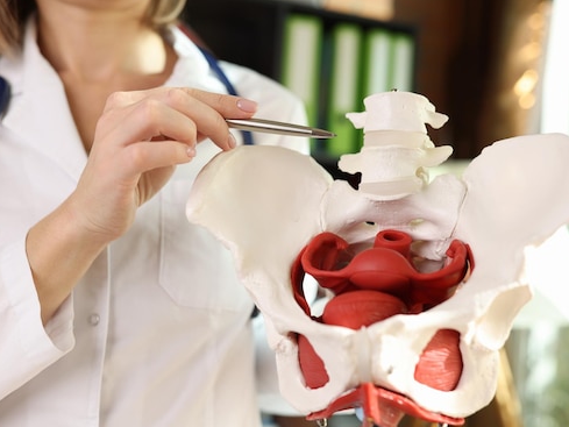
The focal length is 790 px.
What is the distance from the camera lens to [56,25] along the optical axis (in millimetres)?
1033

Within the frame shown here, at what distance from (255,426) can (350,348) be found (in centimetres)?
49

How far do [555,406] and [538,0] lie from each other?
1.10m

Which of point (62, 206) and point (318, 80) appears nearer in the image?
point (62, 206)

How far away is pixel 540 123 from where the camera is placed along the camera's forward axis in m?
2.10

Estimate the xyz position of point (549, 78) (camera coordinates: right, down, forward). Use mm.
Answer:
(711, -362, 2092)

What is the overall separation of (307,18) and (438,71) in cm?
74

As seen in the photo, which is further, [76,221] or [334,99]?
[334,99]

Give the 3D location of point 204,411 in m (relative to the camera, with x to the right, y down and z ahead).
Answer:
(-0.10, 0.24, 0.94)

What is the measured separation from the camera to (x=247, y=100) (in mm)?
768

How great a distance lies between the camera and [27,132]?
3.16 ft

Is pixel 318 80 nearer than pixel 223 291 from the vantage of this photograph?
No

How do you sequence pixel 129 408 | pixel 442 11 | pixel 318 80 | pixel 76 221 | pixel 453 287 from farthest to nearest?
pixel 442 11 → pixel 318 80 → pixel 129 408 → pixel 76 221 → pixel 453 287

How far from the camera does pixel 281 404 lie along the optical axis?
1078 millimetres

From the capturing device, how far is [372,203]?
0.67 metres

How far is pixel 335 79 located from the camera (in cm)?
190

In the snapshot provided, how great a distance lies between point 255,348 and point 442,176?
0.46 m

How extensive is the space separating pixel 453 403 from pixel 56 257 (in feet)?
1.36

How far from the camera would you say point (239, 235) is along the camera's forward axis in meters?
0.68

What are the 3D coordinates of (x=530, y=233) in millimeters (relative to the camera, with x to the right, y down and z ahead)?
(188, 15, 595)

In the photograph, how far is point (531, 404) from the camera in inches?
83.9

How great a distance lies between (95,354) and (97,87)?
0.35 m

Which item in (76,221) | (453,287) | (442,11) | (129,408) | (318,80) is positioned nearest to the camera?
(453,287)
